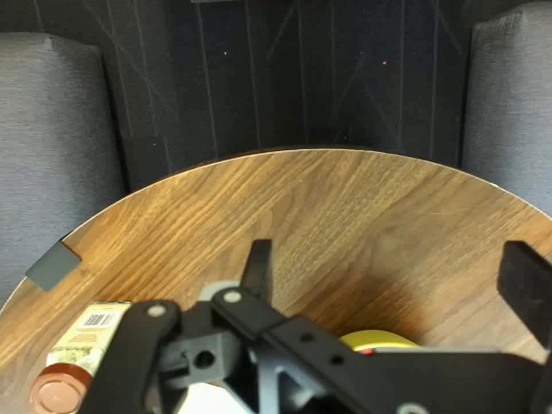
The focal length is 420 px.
- depth check: the brown lid near (60, 390) vs the round brown table near (349, 195), which is farther
- the round brown table
- Is the surface at (140, 136) nearer the camera than the yellow bowl near (378, 338) is? True or false?
- false
- Of the surface at (180, 367) and the surface at (438, 196), which sits deeper in the scene?
- the surface at (438, 196)
